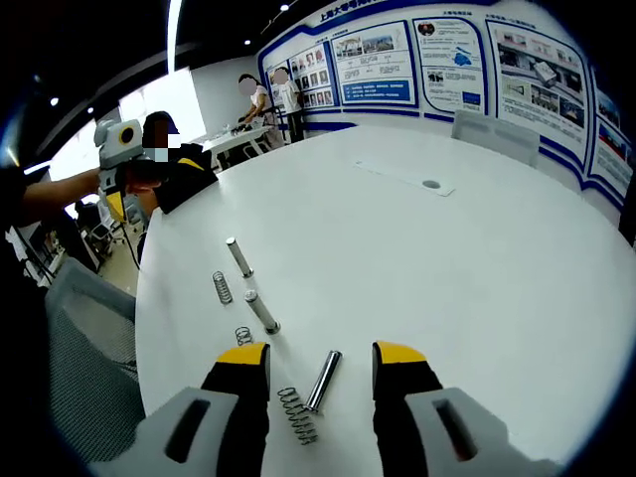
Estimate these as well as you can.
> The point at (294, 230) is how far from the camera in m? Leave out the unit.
0.33
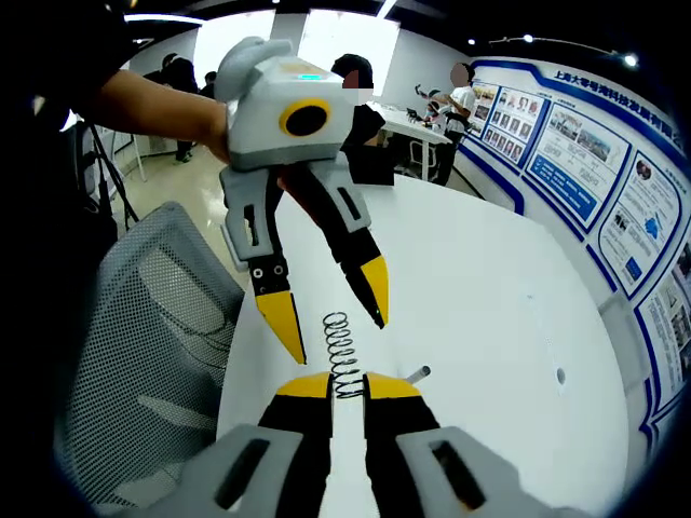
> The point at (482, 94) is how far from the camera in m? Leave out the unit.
2.55
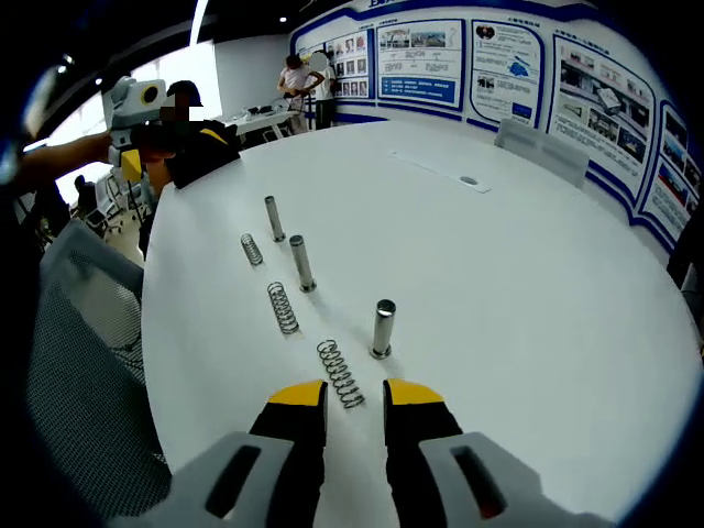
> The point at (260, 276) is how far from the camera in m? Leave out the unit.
0.23
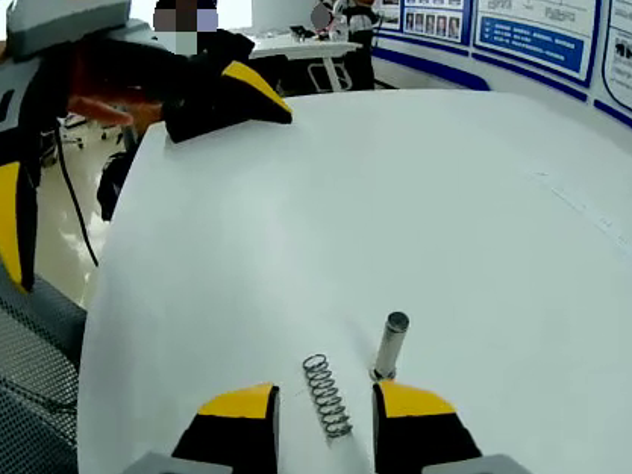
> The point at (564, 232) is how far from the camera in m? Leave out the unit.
0.29
